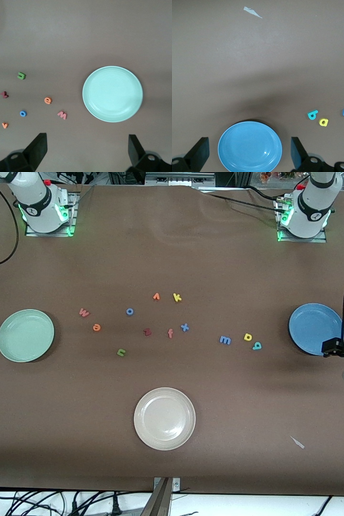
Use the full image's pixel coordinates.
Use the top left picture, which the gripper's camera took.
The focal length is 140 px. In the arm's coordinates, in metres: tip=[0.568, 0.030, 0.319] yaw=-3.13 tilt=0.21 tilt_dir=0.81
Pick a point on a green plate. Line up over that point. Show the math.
Green plate: pixel (112, 94)
Spot straight below the gripper: (107, 79)
Offset right in the image ≈ 0.016 m
Offset up in the image ≈ -0.051 m
Image right, in the arm's axes = (cos(yaw), sin(yaw)) = (cos(-3.13), sin(-3.13)) = (-1.000, -0.012)
Image up, in the arm's axes = (-sin(yaw), cos(yaw)) = (0.012, -1.000)
Move = offset right × image right + offset up × image up = 0.016 × (-1.000, -0.012) + (-0.051) × (0.012, -1.000) = (-0.017, 0.051) m
Goal = tip + move = (0.568, 0.030) + (-0.017, 0.051) = (0.551, 0.081) m
Distance to move = √((-0.017)² + 0.051²) = 0.054 m
Already lined up (within 0.02 m)? 0.054 ≥ 0.02, so no
